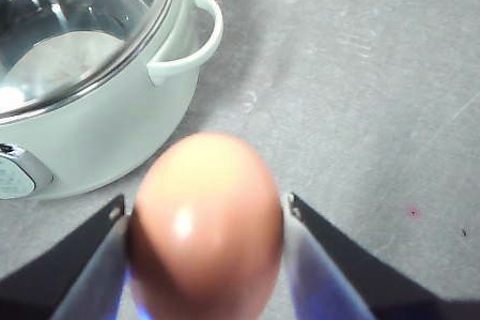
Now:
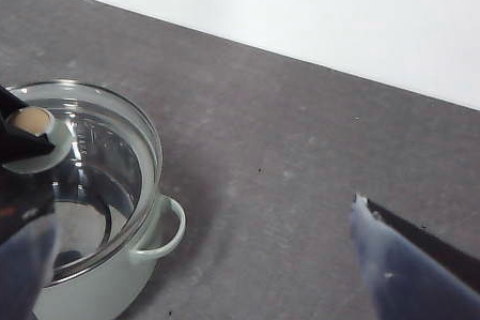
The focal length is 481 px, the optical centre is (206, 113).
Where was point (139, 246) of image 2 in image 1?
[160, 58]
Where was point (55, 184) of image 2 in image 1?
[56, 10]
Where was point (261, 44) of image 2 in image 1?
out of view
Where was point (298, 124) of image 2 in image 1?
out of view
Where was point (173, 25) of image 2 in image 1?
out of view
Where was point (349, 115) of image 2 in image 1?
out of view
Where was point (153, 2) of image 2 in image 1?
out of view
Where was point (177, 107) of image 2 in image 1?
out of view
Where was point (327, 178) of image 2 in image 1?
out of view
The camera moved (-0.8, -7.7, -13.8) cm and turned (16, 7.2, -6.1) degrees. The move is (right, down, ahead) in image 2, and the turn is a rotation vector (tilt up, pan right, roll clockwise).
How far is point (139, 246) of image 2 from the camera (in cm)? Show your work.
In image 1: (160, 58)
Lens distortion: small
With the camera's turn undone = (160, 58) rotated by (-16, -7.2, 6.1) degrees = (96, 185)
Disparity in y = 185 - 246 = -61 px
Pixels from centre = 185 - 113 = 72 px
Depth = (focal length * move down - pixels from centre * move ahead) / disparity = (481 * (-7.7) - 72 * (-13.8)) / (-61) = (-3703.7 - (-993.6)) / (-61) = -2710.1 / (-61) = 44.4 cm
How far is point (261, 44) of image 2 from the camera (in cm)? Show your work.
In image 1: out of view, so can't triangulate
Depth: about 89.8 cm
